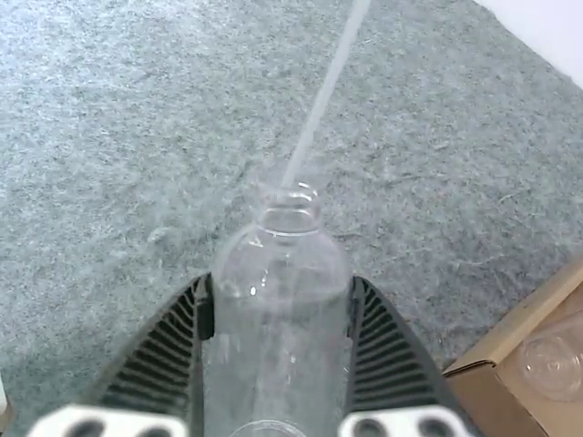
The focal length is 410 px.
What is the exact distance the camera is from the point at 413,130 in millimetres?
335

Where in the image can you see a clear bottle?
[278,264]

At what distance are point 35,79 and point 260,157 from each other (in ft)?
0.572

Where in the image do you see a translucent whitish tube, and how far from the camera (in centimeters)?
(319, 101), 33.2 centimeters

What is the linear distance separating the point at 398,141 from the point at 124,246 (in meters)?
0.215

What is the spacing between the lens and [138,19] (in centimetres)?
34.3

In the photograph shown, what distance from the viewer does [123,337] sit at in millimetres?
226

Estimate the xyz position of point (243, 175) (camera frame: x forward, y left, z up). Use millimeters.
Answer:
(285, 39, 31)

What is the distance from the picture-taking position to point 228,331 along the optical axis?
5.26 inches

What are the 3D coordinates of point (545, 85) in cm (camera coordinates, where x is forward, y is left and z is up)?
(39.0, -23.3, 12.7)

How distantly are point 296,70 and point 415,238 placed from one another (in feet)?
0.558

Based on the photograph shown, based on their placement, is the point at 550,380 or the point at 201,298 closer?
the point at 201,298

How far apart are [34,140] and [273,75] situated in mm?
180

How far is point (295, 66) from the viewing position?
344 mm

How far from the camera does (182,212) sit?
0.266 m

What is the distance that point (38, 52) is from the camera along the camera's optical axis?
1.019 ft

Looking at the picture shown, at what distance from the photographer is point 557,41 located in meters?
0.396

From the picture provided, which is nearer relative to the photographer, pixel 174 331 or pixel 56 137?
pixel 174 331

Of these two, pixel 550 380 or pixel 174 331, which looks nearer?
pixel 174 331
